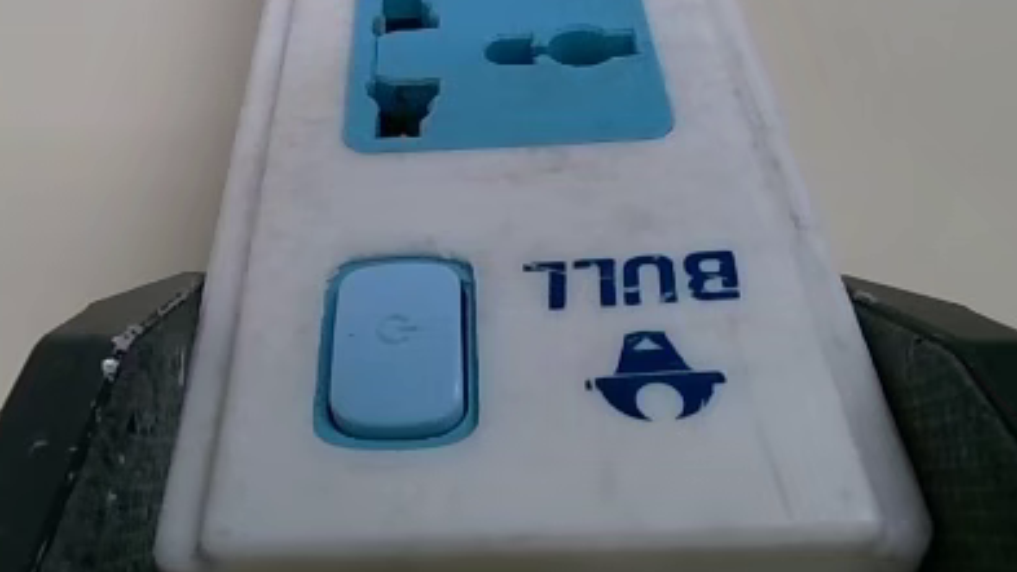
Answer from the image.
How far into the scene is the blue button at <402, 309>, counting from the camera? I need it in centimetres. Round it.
8cm
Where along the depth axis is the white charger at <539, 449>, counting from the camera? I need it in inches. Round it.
3in
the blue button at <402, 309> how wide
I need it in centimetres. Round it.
1cm
